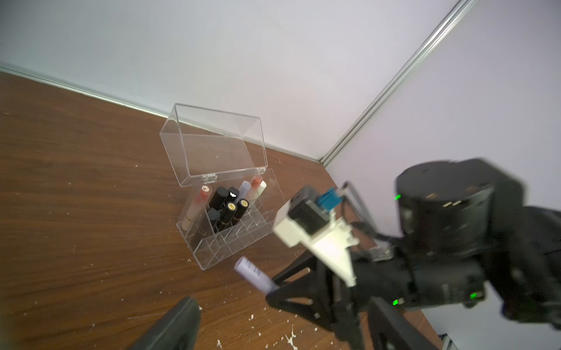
When you look at this photo, can you tell me which of the two, the lilac lipstick at (x=255, y=274) or the point at (x=132, y=15), is positioned farther away from the camera that took it?
the point at (x=132, y=15)
I'm wondering how far the point at (x=88, y=207) is from the lilac lipstick at (x=255, y=274). Give it in cm. A rough figure will do.
25 centimeters
Find the real distance, not the image one, between the point at (x=315, y=61) and the point at (x=107, y=108). Give it in cm. A rough figure will do.
53 centimeters
Given the point at (x=315, y=61) and the point at (x=498, y=224), return the one farther from the camera.
the point at (x=315, y=61)
